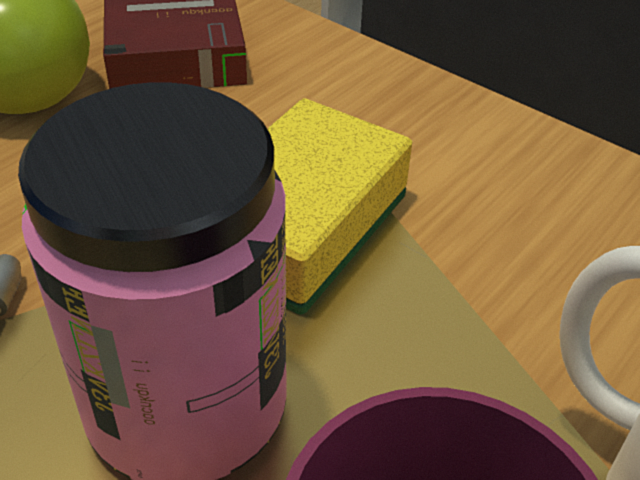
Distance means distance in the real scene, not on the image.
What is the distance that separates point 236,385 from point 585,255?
7.71 inches

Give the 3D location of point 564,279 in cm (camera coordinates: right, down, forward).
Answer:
(10.9, 1.8, 36.1)

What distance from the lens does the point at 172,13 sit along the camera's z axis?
47.0cm

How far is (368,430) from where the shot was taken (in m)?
0.225

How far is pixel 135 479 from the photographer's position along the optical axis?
10.94 inches

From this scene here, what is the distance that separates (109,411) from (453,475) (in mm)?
108

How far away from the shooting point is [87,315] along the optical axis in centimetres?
21.9

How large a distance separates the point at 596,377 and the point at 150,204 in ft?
0.548

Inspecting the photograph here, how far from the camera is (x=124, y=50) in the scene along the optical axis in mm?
440

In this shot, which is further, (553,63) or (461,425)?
(553,63)

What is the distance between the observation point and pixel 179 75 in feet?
1.488

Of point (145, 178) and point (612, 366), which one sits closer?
point (145, 178)

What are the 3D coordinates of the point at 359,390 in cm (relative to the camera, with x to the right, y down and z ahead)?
(1.5, 5.9, 31.5)

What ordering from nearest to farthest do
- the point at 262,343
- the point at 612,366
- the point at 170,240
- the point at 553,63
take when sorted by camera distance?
1. the point at 170,240
2. the point at 262,343
3. the point at 612,366
4. the point at 553,63

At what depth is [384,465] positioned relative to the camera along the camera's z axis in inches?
9.54

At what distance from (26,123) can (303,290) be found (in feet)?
0.659

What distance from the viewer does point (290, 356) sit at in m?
0.326
